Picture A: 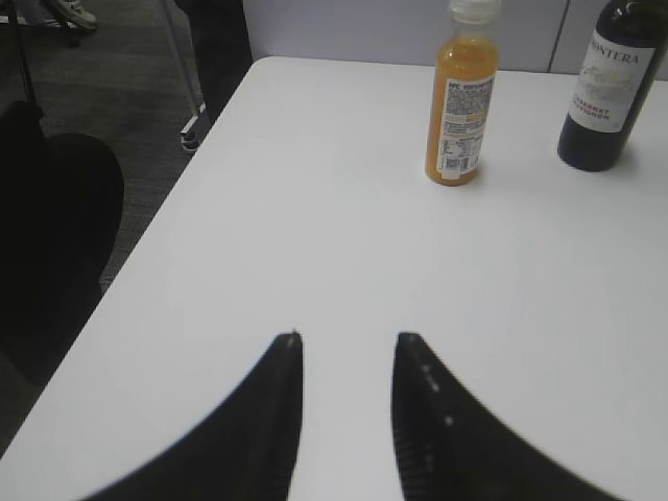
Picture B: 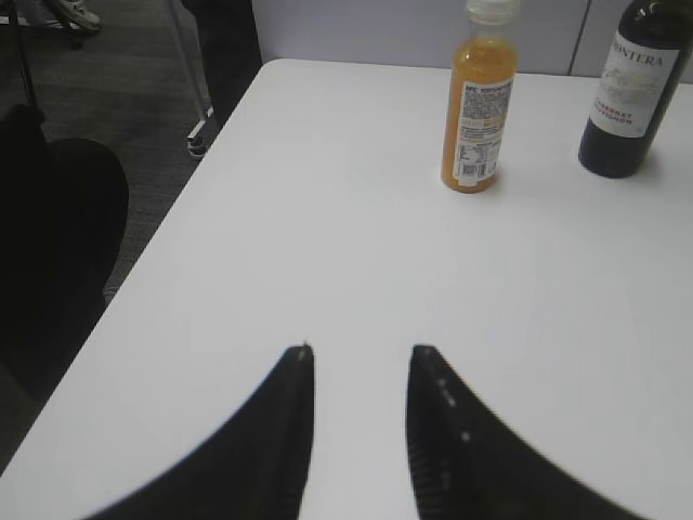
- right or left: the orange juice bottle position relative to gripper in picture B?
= right
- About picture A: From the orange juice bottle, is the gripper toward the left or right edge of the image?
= left
